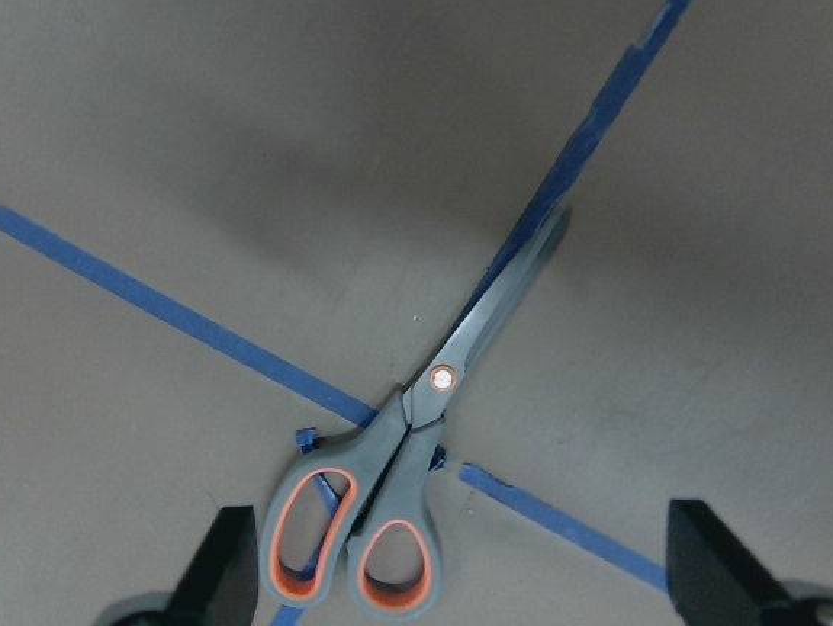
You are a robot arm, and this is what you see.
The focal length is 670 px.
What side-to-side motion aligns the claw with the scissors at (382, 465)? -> 2 centimeters left.
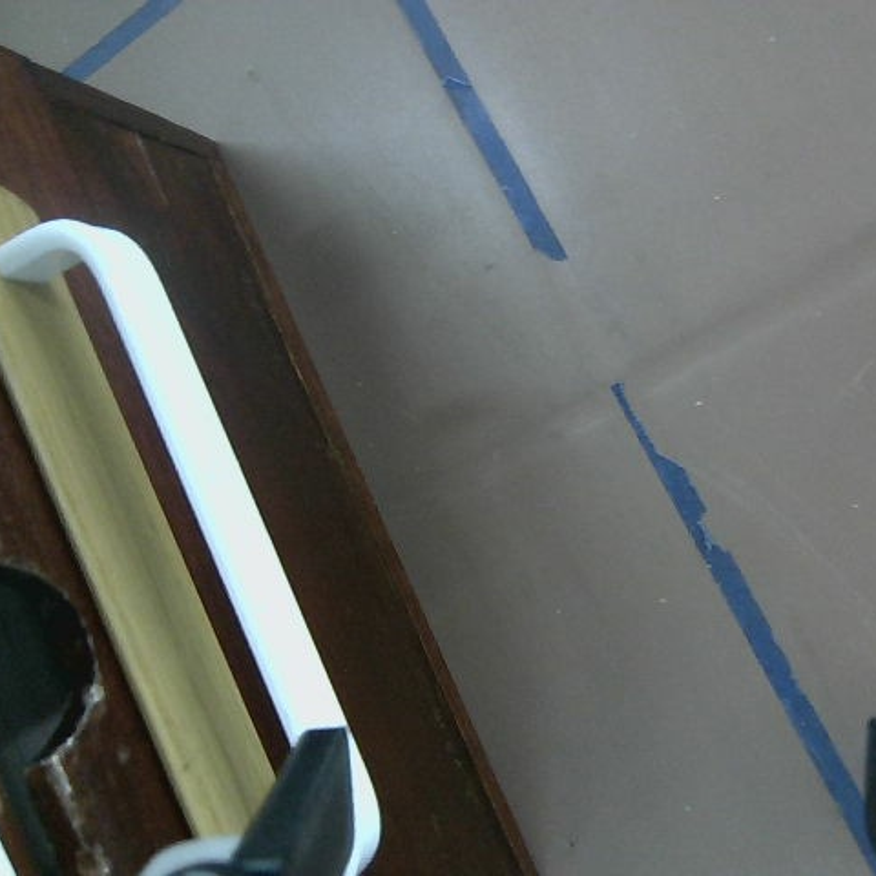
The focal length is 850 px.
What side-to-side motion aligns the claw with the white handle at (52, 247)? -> 12 centimeters left.
